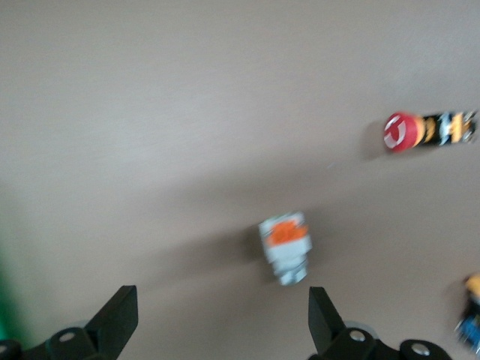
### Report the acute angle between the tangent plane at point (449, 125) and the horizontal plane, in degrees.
7

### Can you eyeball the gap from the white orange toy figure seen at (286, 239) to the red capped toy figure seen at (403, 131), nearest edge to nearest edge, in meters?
0.11

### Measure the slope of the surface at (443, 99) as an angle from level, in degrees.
0

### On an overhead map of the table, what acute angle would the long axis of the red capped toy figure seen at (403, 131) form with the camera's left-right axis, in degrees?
8

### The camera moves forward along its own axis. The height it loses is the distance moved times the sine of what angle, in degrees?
83

